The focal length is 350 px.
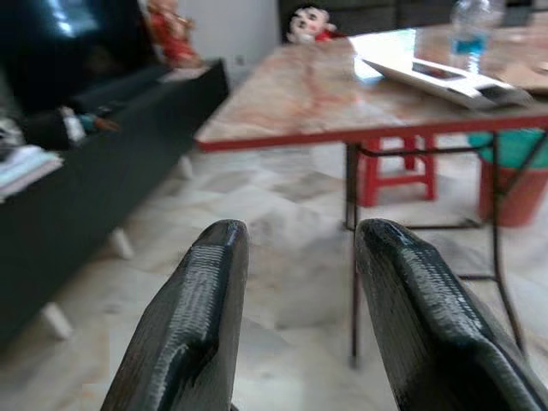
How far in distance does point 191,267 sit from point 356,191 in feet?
3.014

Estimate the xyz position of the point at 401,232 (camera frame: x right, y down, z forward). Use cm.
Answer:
(3.0, 0.7, 8.2)

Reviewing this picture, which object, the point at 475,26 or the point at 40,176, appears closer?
the point at 475,26

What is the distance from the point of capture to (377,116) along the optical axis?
480 mm

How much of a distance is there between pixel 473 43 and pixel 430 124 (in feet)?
0.651

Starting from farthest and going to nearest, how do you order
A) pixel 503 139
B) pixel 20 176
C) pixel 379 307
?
pixel 503 139 → pixel 20 176 → pixel 379 307

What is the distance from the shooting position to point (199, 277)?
0.211 feet

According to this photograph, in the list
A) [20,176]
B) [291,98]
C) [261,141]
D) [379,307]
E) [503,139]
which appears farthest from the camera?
[503,139]

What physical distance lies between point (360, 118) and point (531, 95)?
8.77 inches

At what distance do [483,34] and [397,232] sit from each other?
57.9cm

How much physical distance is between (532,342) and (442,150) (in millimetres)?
577

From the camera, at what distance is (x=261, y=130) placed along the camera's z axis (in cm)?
49.9

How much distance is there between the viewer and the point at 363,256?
3.77 inches

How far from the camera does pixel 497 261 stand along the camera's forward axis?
36.61 inches

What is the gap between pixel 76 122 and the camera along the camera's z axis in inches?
44.91

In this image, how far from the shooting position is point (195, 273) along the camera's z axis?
2.58 inches

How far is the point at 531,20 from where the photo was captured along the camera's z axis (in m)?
0.911

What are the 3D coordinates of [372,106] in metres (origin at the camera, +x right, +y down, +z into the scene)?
(0.146, -0.144, 0.520)

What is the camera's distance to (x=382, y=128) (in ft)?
1.471

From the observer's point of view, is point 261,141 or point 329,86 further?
point 329,86

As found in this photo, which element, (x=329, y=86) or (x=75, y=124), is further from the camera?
(x=75, y=124)

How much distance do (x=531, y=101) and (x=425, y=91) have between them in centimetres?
13.8

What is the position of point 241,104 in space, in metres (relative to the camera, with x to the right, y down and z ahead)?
(-0.062, -0.180, 0.635)
